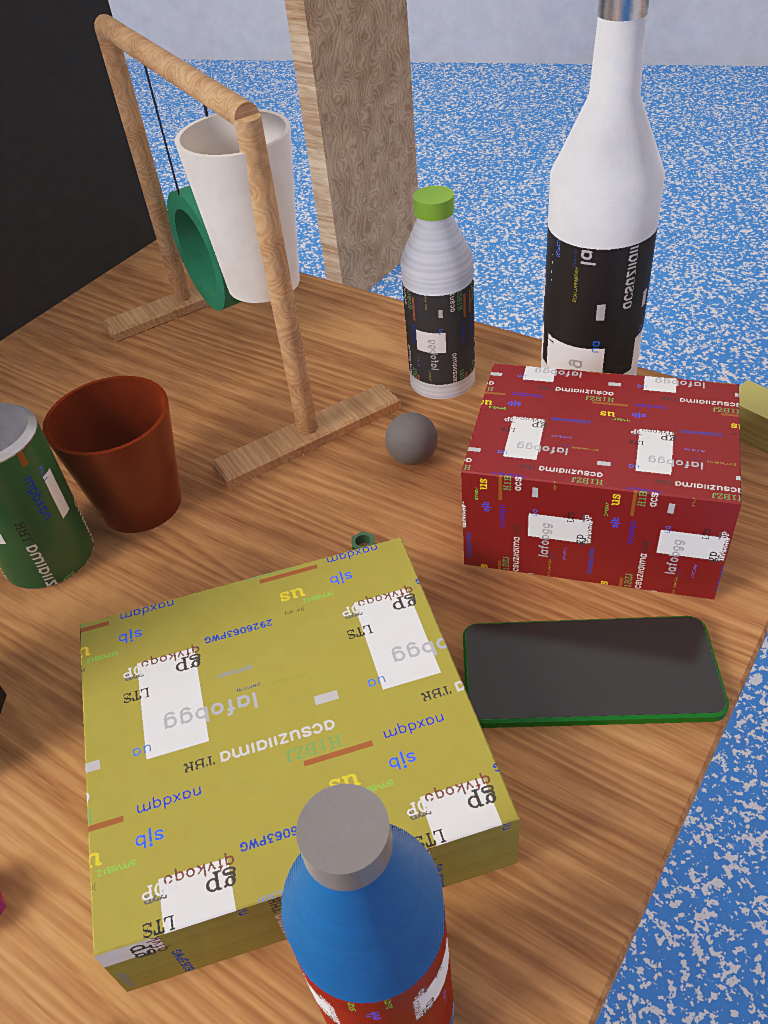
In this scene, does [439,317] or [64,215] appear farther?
[64,215]

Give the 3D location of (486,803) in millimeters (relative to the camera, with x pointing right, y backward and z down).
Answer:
(50, -424, 142)

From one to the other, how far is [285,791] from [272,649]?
8.9 centimetres

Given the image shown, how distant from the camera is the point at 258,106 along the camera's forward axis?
11.422 ft

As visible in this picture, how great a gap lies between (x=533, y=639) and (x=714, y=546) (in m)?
0.123

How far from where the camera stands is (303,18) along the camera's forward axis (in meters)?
1.857

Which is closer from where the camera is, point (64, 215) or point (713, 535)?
point (713, 535)

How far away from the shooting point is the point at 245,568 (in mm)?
617

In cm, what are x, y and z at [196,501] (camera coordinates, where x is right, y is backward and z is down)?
(-14.4, -67.1, -0.8)

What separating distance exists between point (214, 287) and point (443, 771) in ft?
1.692

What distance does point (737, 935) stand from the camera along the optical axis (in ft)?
3.866

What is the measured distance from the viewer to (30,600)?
0.614 m

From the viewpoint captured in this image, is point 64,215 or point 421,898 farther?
point 64,215

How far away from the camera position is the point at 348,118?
6.848ft

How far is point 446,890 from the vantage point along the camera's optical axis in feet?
1.468

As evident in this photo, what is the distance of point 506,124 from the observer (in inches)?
123.75

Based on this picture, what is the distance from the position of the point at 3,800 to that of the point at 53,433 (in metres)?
0.248

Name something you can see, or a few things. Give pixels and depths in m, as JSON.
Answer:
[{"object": "cup", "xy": [233, 198], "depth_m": 0.559}, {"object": "box", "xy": [259, 741], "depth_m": 0.459}]
